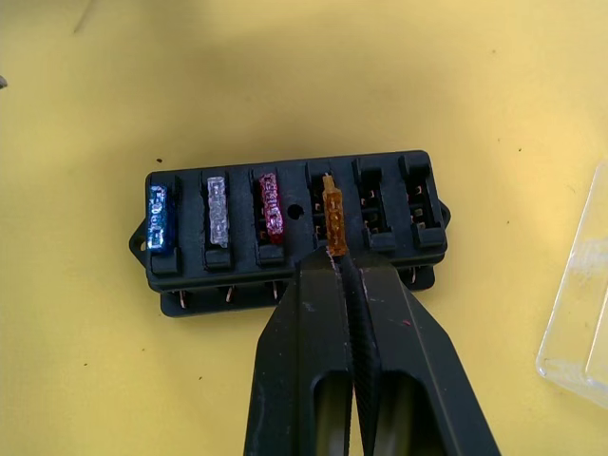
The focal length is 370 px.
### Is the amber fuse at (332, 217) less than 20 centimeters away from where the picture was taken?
Yes.

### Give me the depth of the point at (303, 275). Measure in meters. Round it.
Approximately 0.08 meters.

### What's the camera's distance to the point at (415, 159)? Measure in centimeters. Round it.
12 centimeters, roughly.

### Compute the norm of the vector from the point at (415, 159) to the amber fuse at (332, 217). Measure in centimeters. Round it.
Straight line: 3 centimeters.

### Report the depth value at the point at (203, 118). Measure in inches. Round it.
Looks like 6 inches.

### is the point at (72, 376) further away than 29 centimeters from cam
No.

